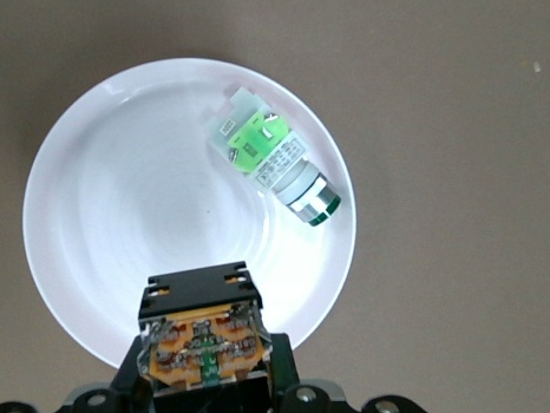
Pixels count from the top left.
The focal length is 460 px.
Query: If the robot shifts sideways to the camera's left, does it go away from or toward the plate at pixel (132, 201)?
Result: toward
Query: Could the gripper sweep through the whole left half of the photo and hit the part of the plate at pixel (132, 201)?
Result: yes
